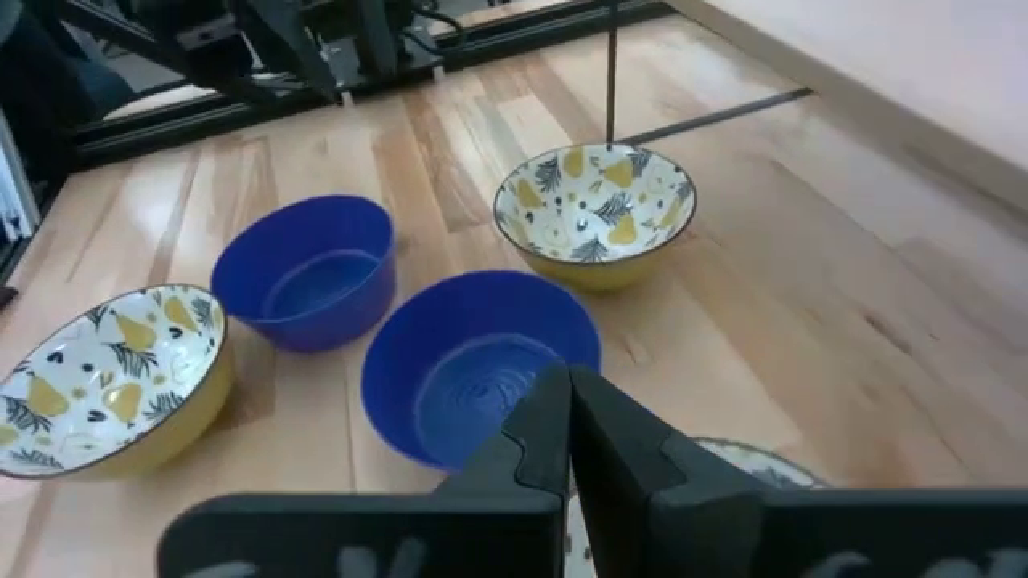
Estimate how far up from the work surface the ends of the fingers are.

roughly 157 mm

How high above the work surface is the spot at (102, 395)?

roughly 23 mm

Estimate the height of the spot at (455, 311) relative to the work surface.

roughly 29 mm

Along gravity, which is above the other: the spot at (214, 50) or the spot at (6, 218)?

the spot at (214, 50)

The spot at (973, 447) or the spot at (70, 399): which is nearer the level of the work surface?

the spot at (973, 447)

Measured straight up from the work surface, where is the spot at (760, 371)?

roughly 0 mm

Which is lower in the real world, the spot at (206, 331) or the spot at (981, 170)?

the spot at (206, 331)

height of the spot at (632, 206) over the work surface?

roughly 25 mm

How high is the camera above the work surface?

roughly 249 mm

